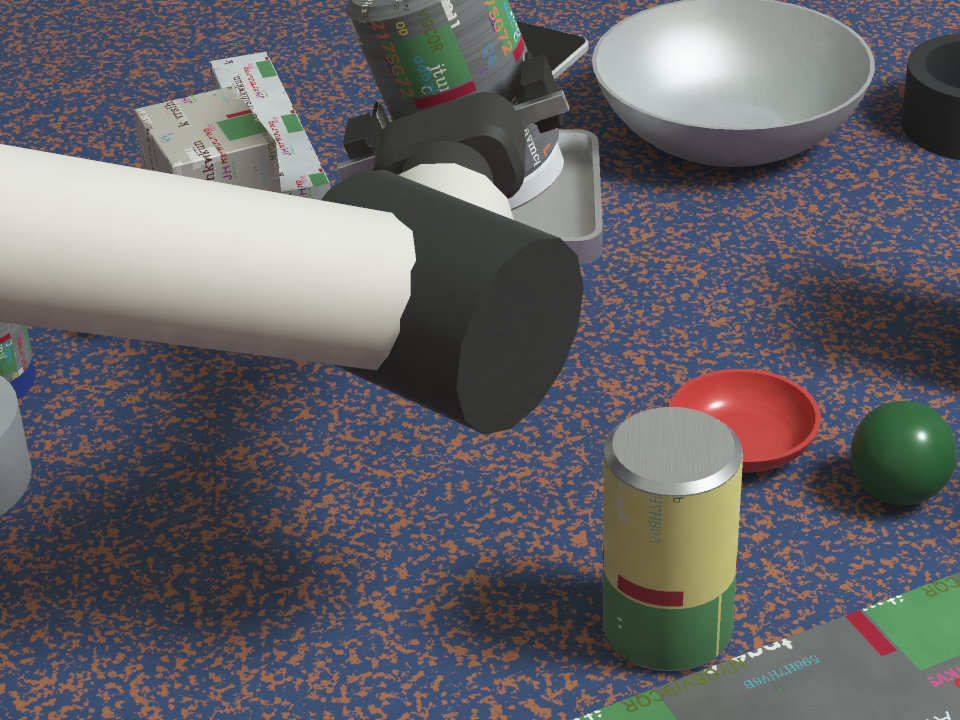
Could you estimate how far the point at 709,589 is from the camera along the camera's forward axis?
0.987 meters

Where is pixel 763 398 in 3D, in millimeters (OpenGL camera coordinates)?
(164, -22, -1179)

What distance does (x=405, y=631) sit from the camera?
1.048 meters

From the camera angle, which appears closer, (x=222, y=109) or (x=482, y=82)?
(x=482, y=82)

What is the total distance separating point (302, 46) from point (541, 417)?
1.655 ft

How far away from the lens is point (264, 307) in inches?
34.49

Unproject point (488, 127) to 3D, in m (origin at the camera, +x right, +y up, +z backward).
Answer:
(0.004, 0.120, -1.050)

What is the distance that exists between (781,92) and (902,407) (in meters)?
0.436

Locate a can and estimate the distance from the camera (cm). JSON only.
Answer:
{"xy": [670, 537], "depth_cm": 96.1}

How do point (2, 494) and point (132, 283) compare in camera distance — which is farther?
point (2, 494)

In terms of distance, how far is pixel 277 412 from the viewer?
47.25 inches

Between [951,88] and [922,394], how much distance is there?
0.291 m

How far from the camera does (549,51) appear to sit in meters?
1.537

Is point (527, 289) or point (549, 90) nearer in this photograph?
point (527, 289)

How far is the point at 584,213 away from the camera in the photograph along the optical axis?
1.361 metres

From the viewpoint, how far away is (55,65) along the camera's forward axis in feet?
5.122

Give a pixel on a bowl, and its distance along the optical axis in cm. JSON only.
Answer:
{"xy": [756, 413], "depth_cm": 117.7}

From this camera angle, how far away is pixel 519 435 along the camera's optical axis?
1.175 meters

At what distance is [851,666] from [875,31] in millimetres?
716
